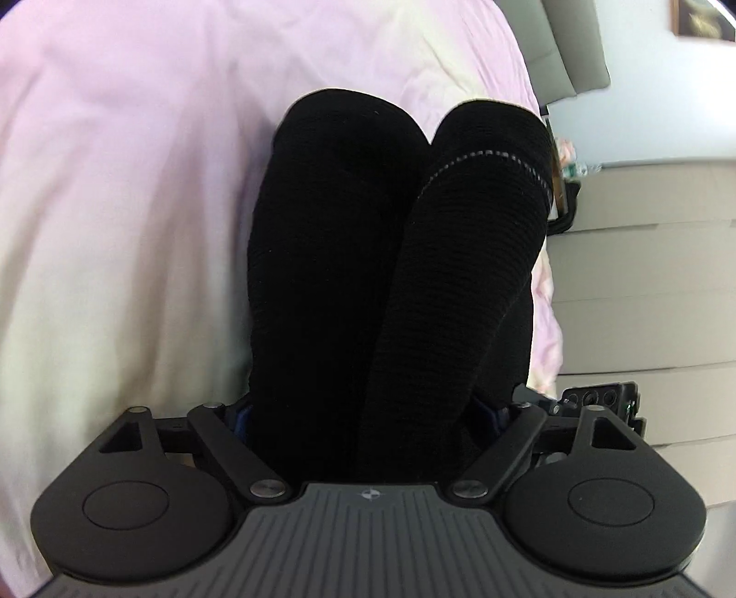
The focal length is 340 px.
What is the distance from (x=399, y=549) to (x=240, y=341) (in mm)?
124

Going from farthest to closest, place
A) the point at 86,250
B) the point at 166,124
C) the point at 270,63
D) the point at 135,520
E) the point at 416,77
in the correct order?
the point at 416,77 → the point at 270,63 → the point at 166,124 → the point at 86,250 → the point at 135,520

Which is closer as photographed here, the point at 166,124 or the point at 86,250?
the point at 86,250

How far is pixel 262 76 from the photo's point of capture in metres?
0.158

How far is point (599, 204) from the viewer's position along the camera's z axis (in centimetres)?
156.3

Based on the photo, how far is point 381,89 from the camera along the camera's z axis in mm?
276

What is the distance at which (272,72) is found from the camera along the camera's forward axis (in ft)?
0.538

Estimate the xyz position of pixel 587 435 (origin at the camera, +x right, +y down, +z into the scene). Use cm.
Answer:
(5.9, 3.5, 7.2)

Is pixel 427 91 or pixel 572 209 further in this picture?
pixel 572 209

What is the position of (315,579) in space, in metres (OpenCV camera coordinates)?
(-0.008, 0.041, 0.039)

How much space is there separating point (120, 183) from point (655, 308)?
2.015 m

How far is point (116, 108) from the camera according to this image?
90 mm

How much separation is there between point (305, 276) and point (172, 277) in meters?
0.057

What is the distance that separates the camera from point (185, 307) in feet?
0.415

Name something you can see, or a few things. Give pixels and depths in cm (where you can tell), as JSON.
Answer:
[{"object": "pink bedspread", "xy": [137, 183], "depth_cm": 10.5}, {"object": "black pants", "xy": [395, 257]}]

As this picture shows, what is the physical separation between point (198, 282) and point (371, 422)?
9.2cm

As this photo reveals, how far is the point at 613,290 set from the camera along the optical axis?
4.795 feet

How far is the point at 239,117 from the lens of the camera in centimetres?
14.6
